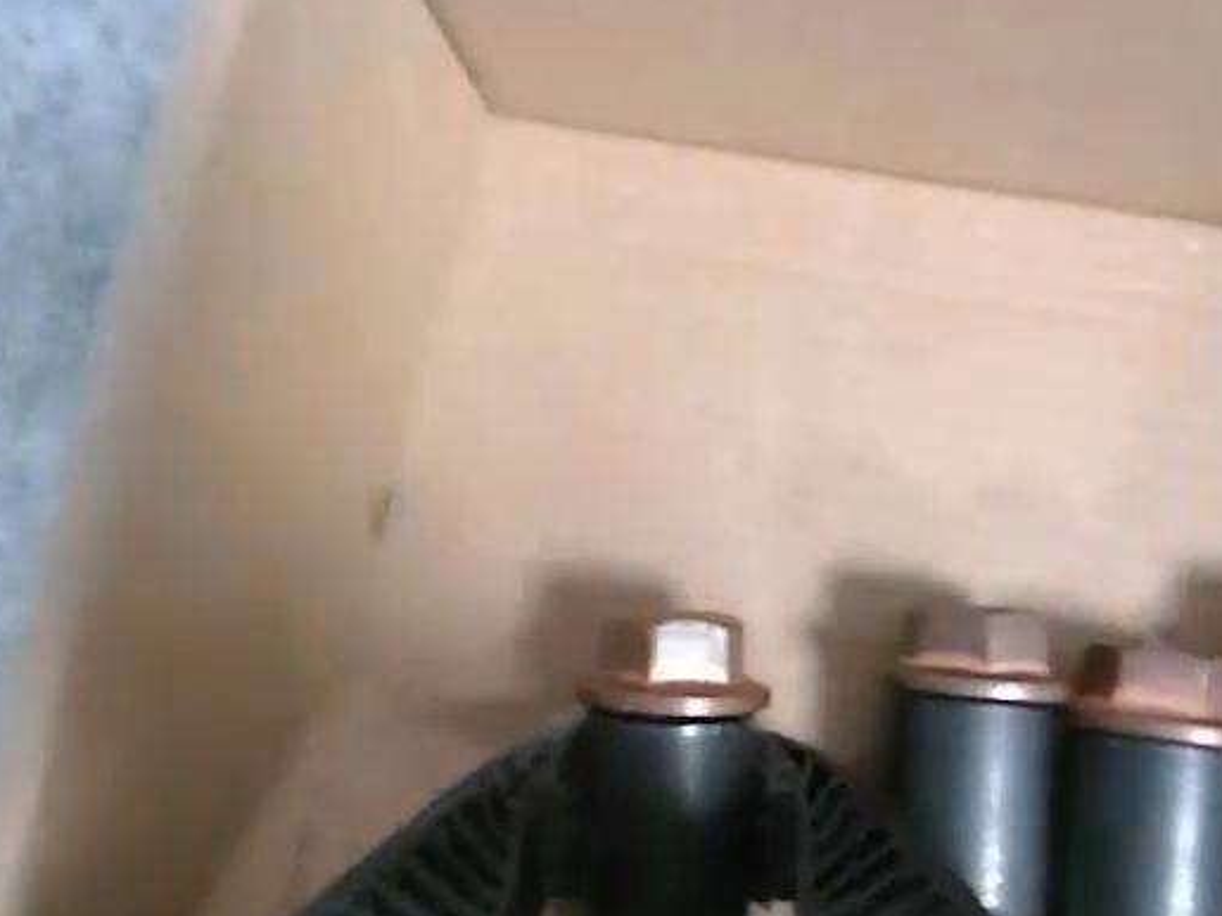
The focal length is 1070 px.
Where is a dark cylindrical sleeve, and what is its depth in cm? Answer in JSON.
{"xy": [663, 907], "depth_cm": 10.3}
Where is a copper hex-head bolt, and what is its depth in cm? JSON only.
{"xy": [675, 663], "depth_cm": 10.4}
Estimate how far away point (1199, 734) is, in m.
0.099
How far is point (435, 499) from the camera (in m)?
0.129
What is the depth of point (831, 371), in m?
0.127
